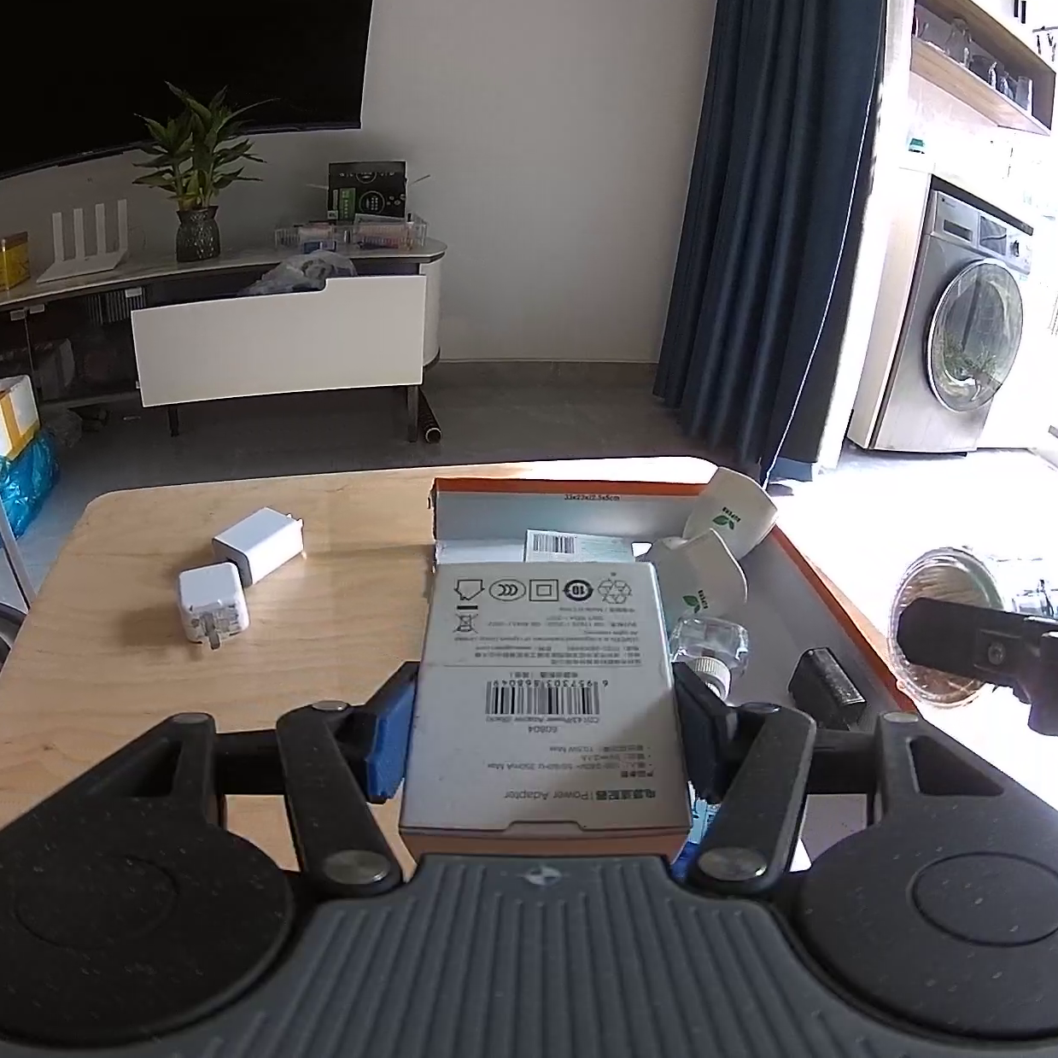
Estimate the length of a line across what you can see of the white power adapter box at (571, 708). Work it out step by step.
Real span ≈ 5.4 cm
Endpoints: (415, 707), (674, 710)
Apparent span = √((674 − 415)² + (710 − 707)²) = 259 px
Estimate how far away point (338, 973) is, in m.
0.043
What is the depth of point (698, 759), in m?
0.112
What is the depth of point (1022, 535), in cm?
145.0
